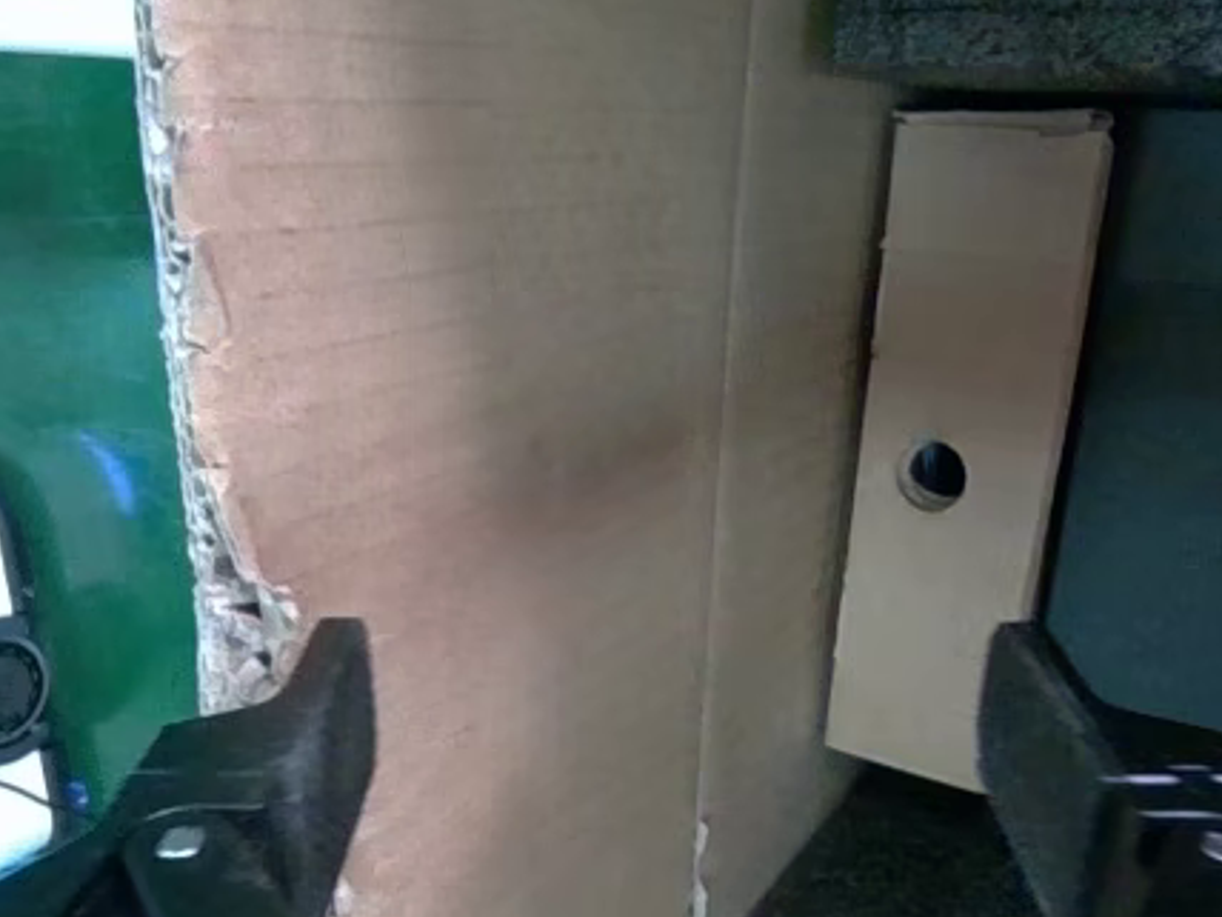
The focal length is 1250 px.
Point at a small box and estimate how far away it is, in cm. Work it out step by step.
Location: (972, 412)
Edges: (927, 779), (1006, 113)
Apparent size = √((1006 - 927)² + (779 - 113)²) = 671 px
Actual size ≈ 18.0 cm
Depth = focal length × actual size / apparent size = 1250 × 18.0 / 671 = 33.5 cm
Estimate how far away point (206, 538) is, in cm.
15.6
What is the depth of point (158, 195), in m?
0.14
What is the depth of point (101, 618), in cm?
172.6
